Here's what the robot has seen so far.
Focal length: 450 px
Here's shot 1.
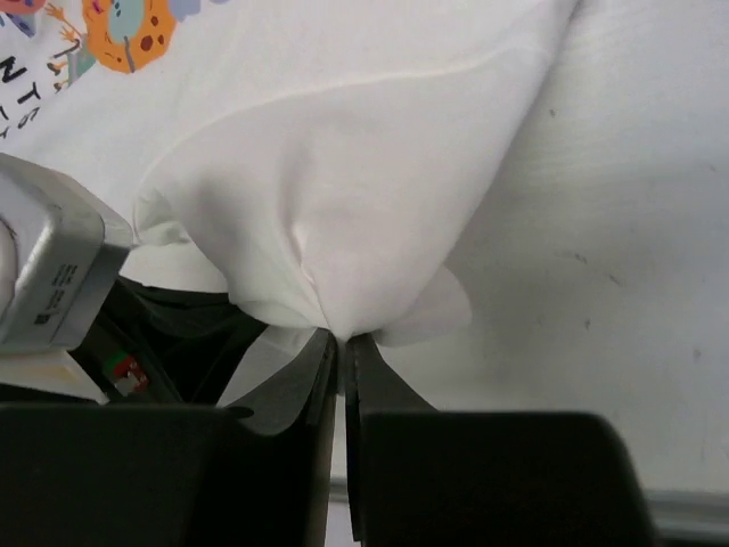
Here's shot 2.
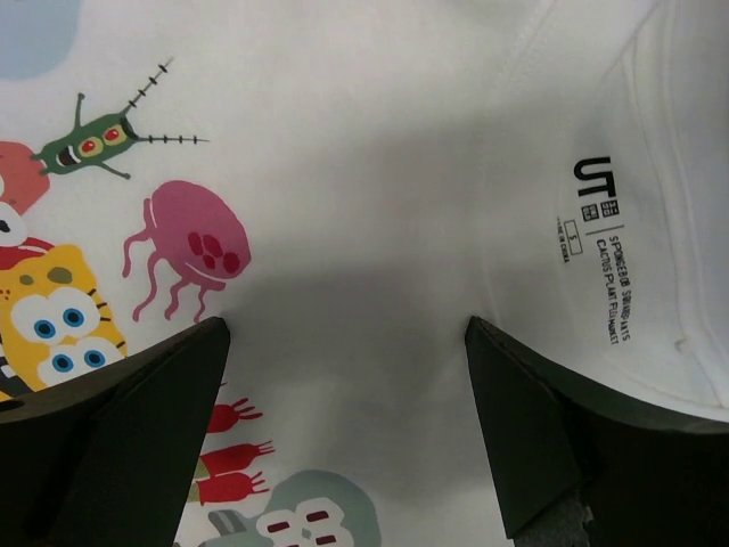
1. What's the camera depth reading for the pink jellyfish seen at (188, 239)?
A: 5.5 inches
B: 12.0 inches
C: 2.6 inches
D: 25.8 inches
A: 5.5 inches
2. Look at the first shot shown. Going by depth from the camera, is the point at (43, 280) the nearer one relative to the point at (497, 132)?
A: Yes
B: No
A: Yes
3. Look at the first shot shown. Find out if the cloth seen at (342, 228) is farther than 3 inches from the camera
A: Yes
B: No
A: Yes
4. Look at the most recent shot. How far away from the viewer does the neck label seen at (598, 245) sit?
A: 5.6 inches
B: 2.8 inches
A: 5.6 inches
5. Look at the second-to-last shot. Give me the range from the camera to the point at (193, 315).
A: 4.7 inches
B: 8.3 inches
B: 8.3 inches
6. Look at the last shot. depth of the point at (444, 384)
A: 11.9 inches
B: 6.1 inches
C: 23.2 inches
B: 6.1 inches
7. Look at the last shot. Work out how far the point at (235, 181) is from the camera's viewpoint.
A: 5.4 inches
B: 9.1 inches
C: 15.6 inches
A: 5.4 inches
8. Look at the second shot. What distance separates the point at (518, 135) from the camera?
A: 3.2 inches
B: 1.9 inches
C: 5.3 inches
C: 5.3 inches
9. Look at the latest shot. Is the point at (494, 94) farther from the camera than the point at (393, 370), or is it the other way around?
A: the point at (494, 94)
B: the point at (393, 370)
B: the point at (393, 370)
